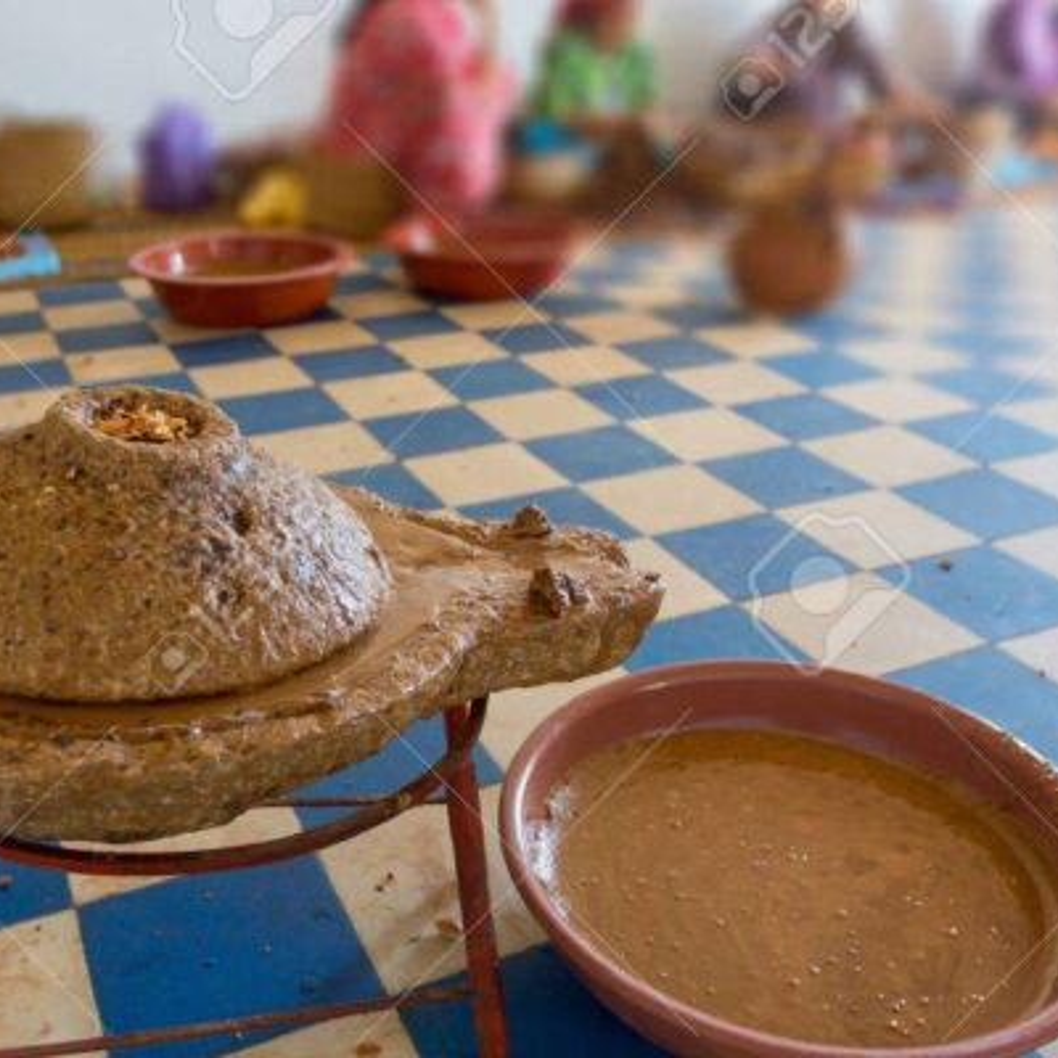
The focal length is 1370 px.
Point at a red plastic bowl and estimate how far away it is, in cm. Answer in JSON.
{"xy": [242, 276], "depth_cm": 258.6}
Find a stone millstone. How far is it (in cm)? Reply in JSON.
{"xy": [175, 744], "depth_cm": 78.0}
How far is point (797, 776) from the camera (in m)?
1.122
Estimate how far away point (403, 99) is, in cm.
235.6
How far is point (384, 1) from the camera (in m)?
2.398
